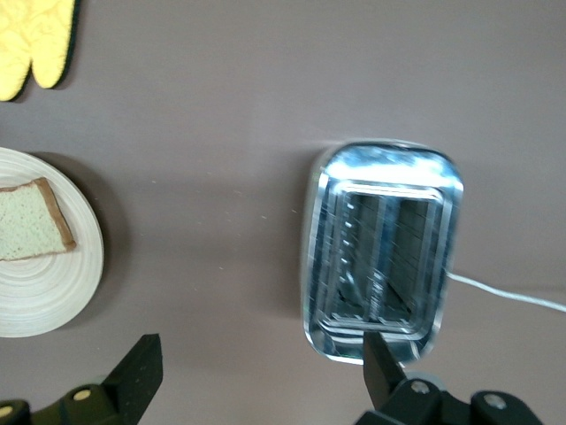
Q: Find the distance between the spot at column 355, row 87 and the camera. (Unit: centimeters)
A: 50.6 cm
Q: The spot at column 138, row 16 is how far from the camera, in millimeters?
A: 496 mm
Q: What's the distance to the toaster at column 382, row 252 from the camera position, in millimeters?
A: 369 mm
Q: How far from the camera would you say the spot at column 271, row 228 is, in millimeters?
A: 542 mm
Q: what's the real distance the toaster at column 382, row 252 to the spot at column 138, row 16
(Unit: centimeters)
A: 47.7 cm
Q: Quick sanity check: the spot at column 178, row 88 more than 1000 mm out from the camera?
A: No
